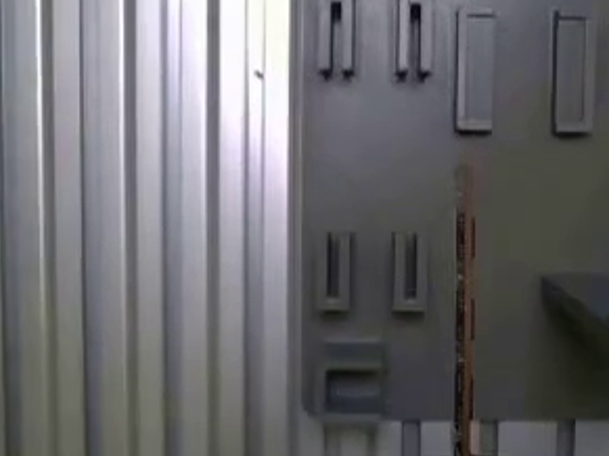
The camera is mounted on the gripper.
Q1. i need the depth for the spot at x=47, y=5
Use cm.
A1. Approx. 41.0 centimeters

Q2. I need the actual distance from the spot at x=51, y=199 to the spot at x=224, y=80, not the on-screen one. Use cm.
A2. Approx. 10.3 centimeters

Q3. Work out how far the spot at x=139, y=440 is from the camera's viewpoint. Use cm.
A3. Approx. 42.2 centimeters

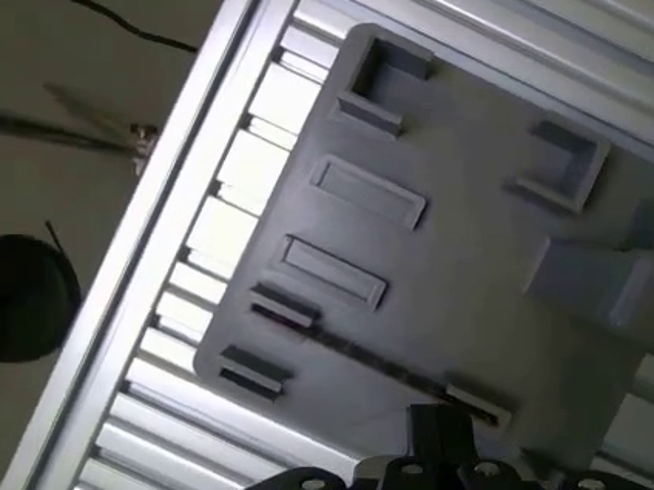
Q4. i need the depth for the spot at x=20, y=142
Use cm.
A4. Approx. 119.6 centimeters

Q5. I need the actual distance from the spot at x=182, y=389 to the spot at x=343, y=353, not the on-screen one. Use cm.
A5. Approx. 9.7 centimeters

Q6. Work out how far the spot at x=495, y=407 is from the camera's viewpoint. Use cm.
A6. Approx. 29.7 centimeters

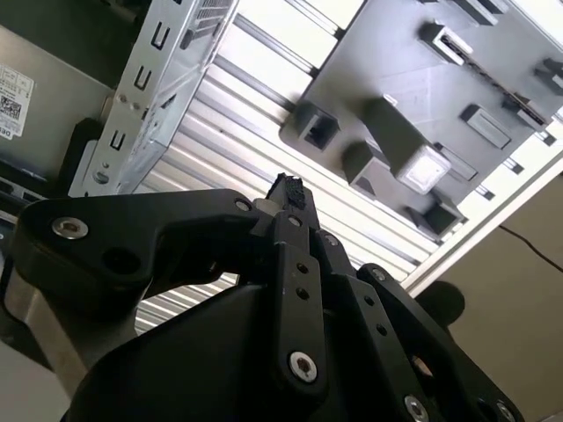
Q7. i need the depth for the spot at x=501, y=307
Use cm.
A7. Approx. 166.3 centimeters

Q8. I need the actual distance from the spot at x=317, y=179 to the spot at x=257, y=215, not the on-screen one. Use cm.
A8. Approx. 28.1 centimeters

Q9. Work out how far the spot at x=180, y=169 is from the camera's viewpoint. Use cm.
A9. Approx. 38.2 centimeters

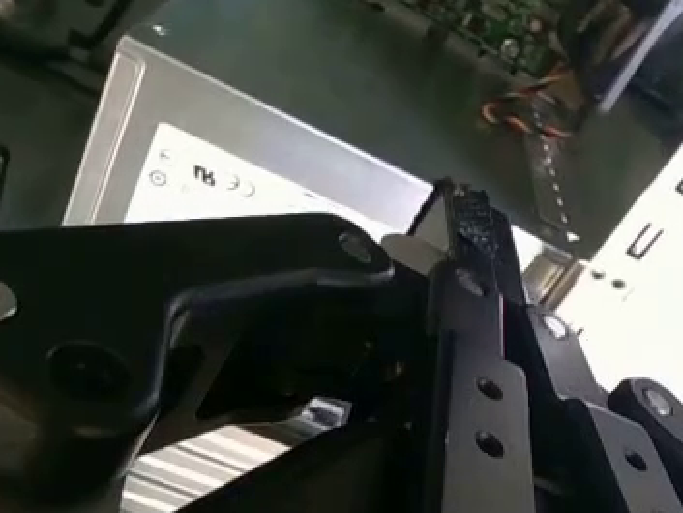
Q10. i need the depth for the spot at x=544, y=171
Use cm.
A10. Approx. 26.6 centimeters

Q11. I need the actual distance from the spot at x=134, y=302 to the spot at x=8, y=256, not the on-screen one. Use cm.
A11. Approx. 1.3 centimeters

Q12. Work out how far the spot at x=542, y=446 is from the camera's viewpoint. Use cm.
A12. Approx. 9.9 centimeters

